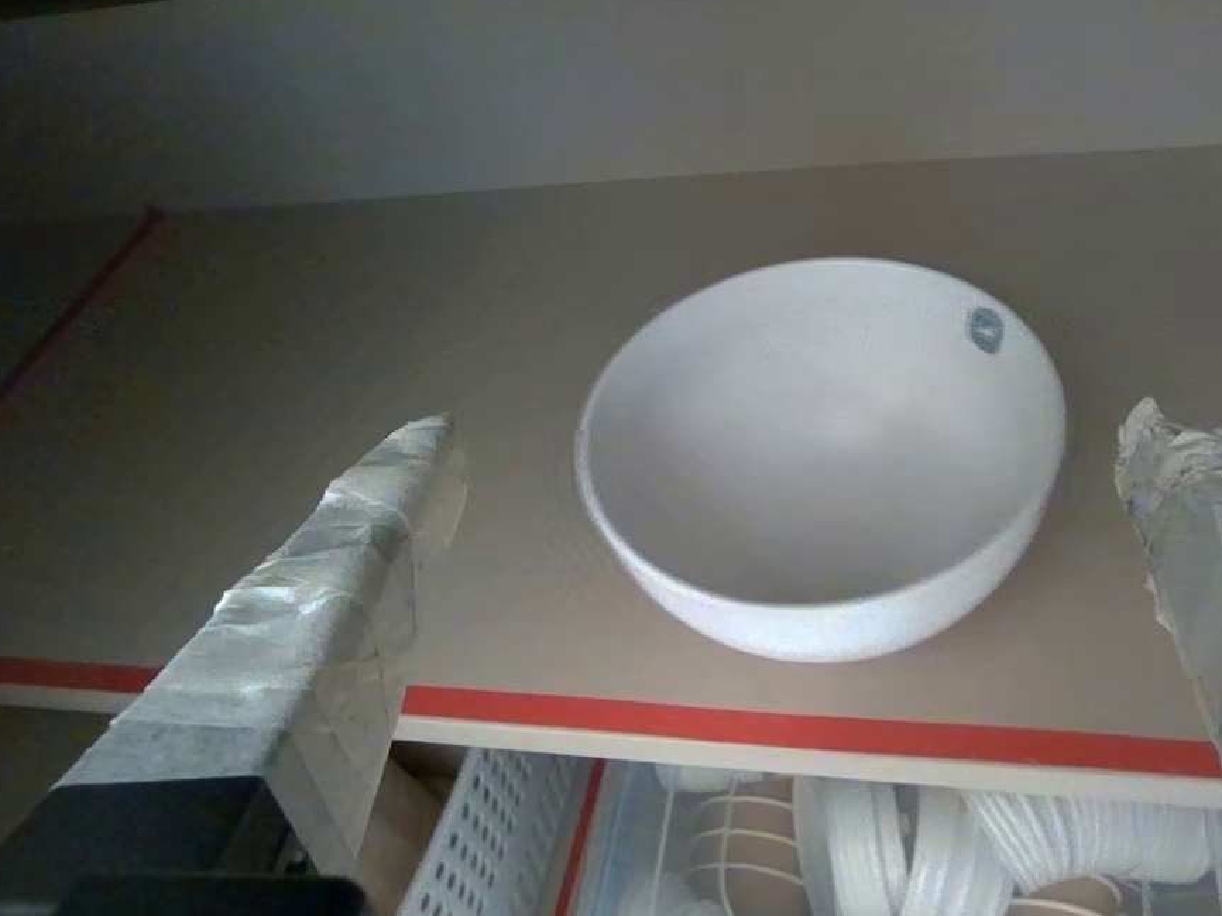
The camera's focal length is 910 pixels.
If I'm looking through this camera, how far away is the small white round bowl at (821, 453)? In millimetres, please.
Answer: 277 millimetres.
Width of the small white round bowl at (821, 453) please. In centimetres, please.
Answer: 11.8 centimetres.
